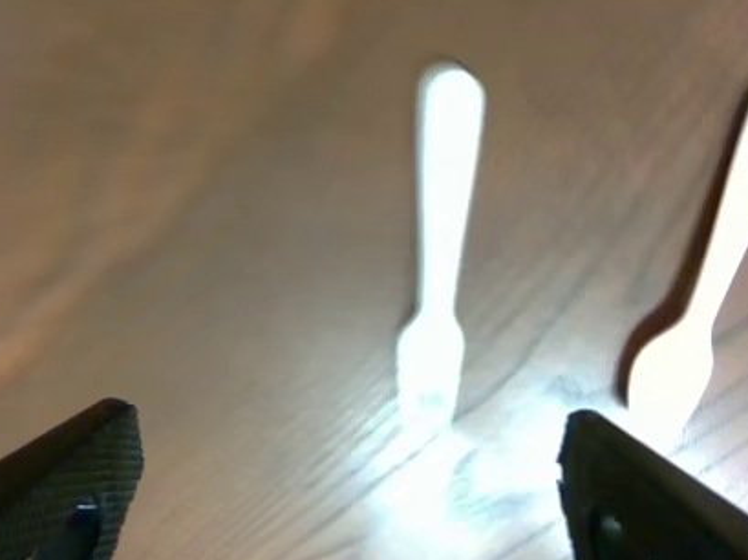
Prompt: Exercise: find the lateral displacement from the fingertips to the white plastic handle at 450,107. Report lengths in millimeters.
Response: 43 mm to the right, approximately.

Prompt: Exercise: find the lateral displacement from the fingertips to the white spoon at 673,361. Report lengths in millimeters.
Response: 146 mm to the right, approximately.

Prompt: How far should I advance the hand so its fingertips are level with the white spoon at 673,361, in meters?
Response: Around 0.146 m to go.

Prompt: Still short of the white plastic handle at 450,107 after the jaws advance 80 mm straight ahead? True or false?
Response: True

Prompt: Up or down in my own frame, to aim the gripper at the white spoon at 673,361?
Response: Move down.

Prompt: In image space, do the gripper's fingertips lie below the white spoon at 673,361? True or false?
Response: True.

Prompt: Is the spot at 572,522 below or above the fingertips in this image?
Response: In the image, the spot at 572,522 is below the fingertips.

